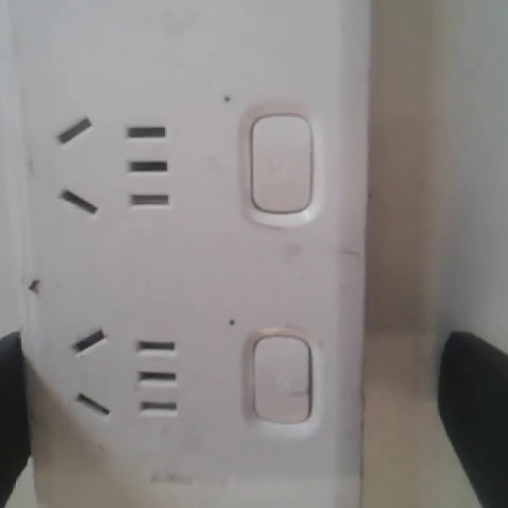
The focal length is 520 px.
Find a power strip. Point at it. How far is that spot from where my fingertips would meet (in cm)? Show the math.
Where the fingertips would meet: at (242, 369), depth ~ 12.0 cm
Power strip: at (184, 266), depth ~ 9.5 cm
Forward = object depth - fingertip depth = 9.5 - 12.0 = -2.5 cm
Right of the fingertips ~ -1.1 cm
Down from the fingertips ~ -2.5 cm
Straight-line distance = sqrt(forward**2 + right**2 + down**2) = sqrt((-2.5)**2 + (-1.1)**2 + (-2.5)**2) = 3.7 cm
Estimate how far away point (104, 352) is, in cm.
10.0
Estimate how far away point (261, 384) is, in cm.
9.7
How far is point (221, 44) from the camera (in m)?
0.088
